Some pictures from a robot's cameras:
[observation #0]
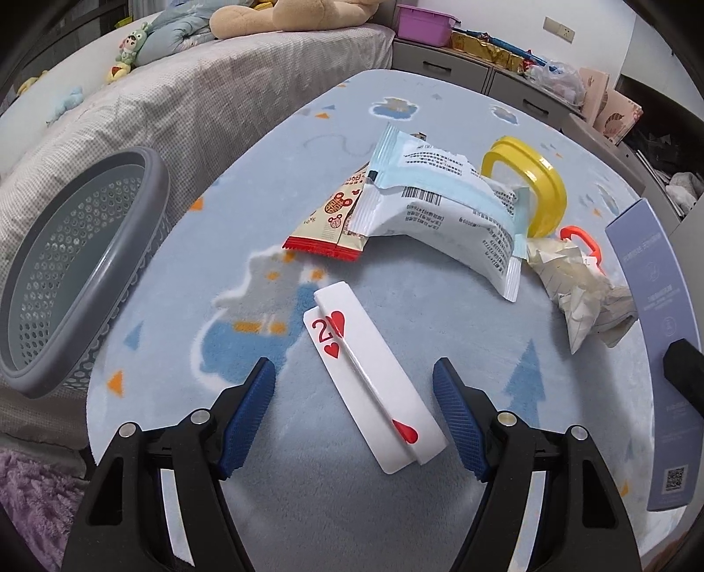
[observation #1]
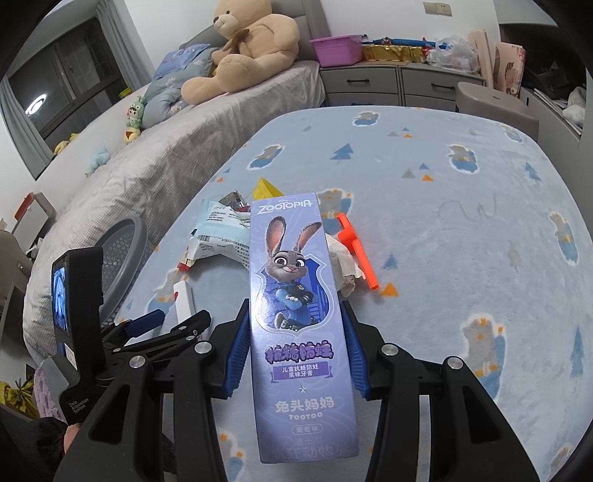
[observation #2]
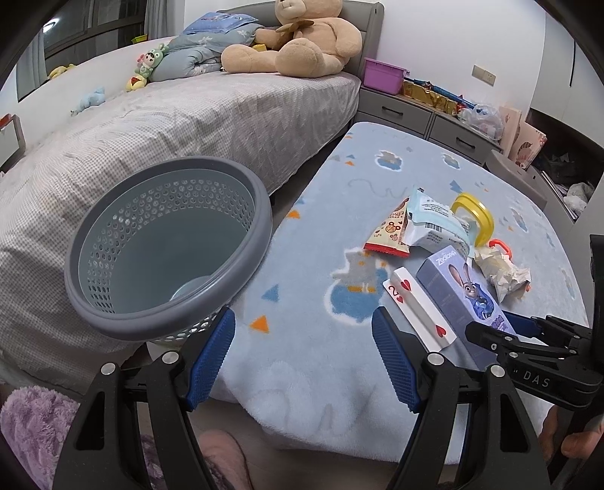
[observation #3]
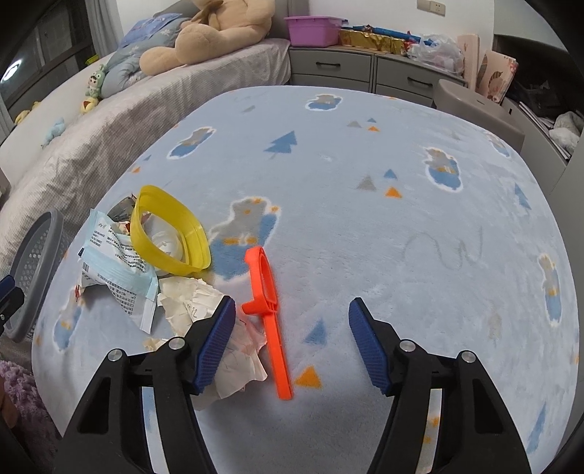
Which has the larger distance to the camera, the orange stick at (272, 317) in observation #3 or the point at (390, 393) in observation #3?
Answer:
orange stick at (272, 317) in observation #3
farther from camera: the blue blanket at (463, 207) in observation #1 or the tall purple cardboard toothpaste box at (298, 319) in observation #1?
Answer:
blue blanket
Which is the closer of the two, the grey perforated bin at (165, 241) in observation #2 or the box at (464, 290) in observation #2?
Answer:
box
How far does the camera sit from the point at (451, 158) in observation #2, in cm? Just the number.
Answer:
48.2
